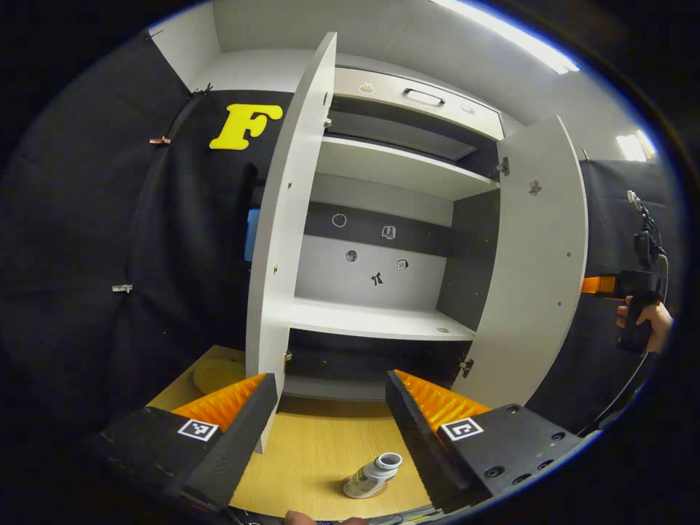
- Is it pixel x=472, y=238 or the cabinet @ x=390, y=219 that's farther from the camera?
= cabinet @ x=390, y=219
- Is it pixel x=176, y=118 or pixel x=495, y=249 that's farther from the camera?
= pixel x=176, y=118
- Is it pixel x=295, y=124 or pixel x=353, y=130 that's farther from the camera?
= pixel x=353, y=130
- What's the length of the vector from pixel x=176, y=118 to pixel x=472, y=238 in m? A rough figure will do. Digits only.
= 1.27
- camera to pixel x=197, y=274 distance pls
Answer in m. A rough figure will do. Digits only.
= 0.74
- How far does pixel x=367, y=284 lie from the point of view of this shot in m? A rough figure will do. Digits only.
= 0.73
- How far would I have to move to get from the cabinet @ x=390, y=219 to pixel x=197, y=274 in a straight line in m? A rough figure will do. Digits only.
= 0.73
